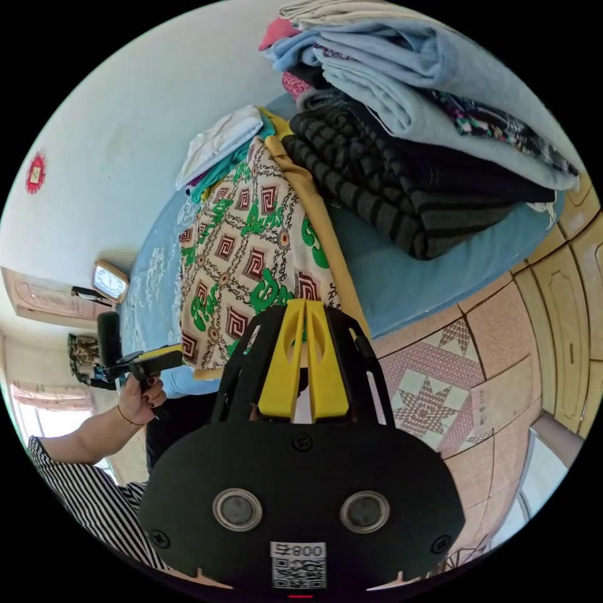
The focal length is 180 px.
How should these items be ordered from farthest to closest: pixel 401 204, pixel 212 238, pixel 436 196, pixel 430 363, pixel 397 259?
pixel 430 363 > pixel 212 238 > pixel 397 259 > pixel 401 204 > pixel 436 196

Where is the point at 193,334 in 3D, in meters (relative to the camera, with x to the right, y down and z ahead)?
(-0.167, 0.041, 0.236)

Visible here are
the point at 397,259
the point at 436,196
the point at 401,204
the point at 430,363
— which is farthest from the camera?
the point at 430,363

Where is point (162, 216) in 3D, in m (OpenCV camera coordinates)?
(-0.712, -0.463, 0.657)

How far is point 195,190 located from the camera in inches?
14.37

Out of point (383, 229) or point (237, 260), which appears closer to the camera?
point (383, 229)

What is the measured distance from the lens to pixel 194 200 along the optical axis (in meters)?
0.39

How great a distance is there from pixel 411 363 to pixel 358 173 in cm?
73.2

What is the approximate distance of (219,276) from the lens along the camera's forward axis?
0.23 meters

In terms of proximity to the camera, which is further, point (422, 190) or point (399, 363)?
point (399, 363)

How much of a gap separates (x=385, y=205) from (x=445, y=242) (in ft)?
0.24

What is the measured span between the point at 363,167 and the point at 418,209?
9.5cm

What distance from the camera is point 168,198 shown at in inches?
25.17

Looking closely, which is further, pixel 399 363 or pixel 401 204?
pixel 399 363

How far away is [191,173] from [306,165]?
317 millimetres

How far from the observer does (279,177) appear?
19.5 cm

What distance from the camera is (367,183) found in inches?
6.87

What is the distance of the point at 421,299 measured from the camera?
0.20 metres

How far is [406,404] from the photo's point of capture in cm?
62.5

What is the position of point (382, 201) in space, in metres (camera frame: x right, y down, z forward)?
(0.086, -0.115, 0.160)

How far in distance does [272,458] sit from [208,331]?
0.23 meters

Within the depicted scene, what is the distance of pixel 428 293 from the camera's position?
19.8 centimetres

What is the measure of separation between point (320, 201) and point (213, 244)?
18.4cm
